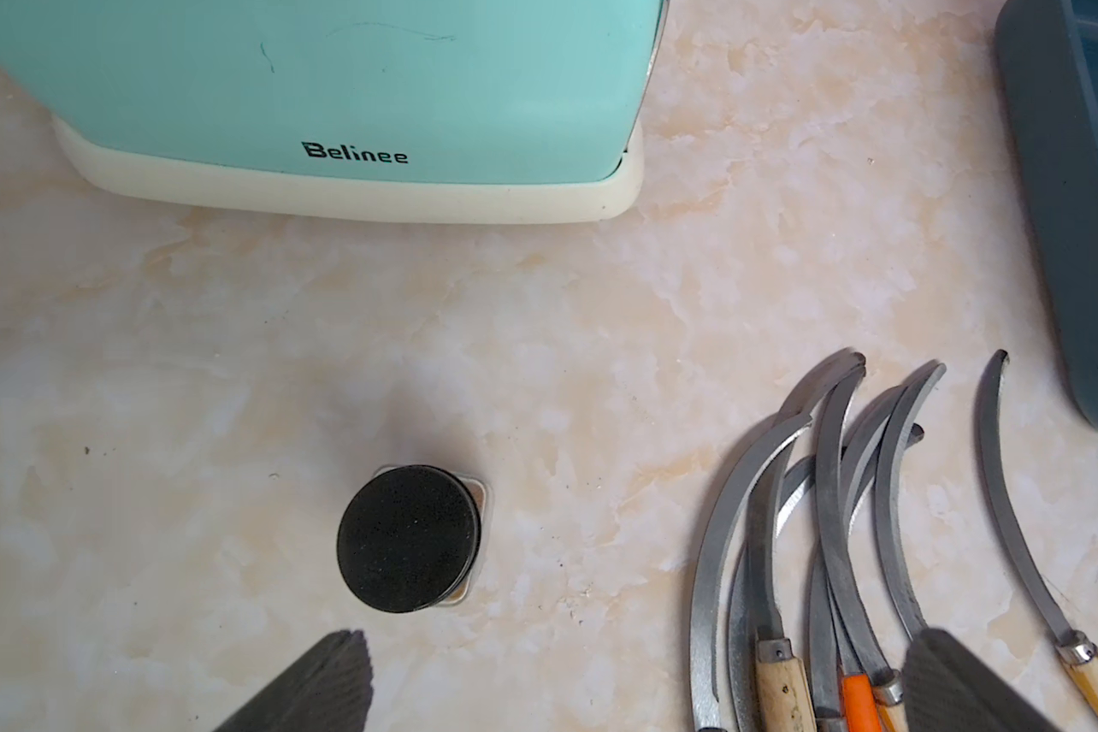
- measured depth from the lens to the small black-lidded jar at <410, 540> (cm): 18
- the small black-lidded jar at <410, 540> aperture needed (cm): 4
